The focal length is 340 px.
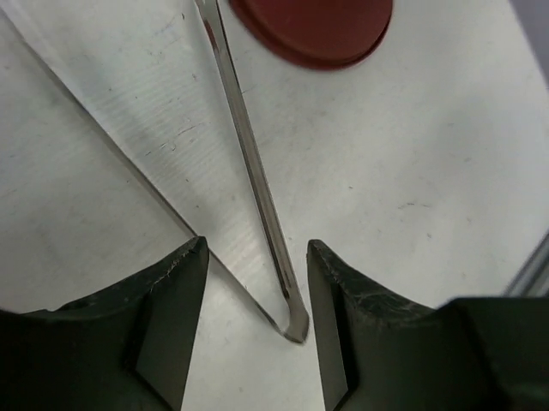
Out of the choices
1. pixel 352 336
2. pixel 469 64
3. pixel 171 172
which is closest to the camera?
pixel 352 336

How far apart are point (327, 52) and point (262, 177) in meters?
0.10

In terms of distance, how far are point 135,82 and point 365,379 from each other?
0.20 meters

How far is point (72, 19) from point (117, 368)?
0.650 ft

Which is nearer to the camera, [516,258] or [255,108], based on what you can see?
[255,108]

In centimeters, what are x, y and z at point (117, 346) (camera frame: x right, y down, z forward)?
(-2.9, 2.7, 6.5)

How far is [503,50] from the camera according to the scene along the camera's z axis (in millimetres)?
324

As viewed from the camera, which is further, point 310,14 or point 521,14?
point 521,14

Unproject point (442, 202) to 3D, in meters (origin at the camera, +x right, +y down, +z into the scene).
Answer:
(0.152, -0.005, 0.292)

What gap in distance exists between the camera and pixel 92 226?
18.9cm

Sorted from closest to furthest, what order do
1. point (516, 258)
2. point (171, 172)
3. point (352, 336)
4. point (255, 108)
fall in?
1. point (352, 336)
2. point (171, 172)
3. point (255, 108)
4. point (516, 258)

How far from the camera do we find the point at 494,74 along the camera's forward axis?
0.32m

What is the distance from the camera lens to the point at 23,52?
0.578 ft

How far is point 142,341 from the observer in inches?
3.04

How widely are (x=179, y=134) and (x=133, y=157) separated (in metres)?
0.03

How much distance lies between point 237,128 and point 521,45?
0.32 meters

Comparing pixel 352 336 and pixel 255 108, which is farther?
pixel 255 108

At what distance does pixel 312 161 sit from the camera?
0.24 metres

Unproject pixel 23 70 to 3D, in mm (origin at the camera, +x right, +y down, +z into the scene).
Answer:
(-129, -73, 176)

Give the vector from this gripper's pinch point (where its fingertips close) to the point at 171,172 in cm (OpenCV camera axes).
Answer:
(-5.3, -3.9, 5.6)

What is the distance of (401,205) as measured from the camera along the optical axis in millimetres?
275

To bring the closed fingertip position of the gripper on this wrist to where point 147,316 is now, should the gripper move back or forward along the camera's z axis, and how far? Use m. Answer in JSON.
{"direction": "back", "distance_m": 0.069}

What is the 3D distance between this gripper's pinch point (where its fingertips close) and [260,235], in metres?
0.08

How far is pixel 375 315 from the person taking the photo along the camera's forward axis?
6.5cm

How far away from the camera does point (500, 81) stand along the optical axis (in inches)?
12.68

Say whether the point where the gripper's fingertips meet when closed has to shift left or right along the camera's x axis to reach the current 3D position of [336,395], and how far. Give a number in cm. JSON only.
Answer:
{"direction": "right", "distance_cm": 2.3}

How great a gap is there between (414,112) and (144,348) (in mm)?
277
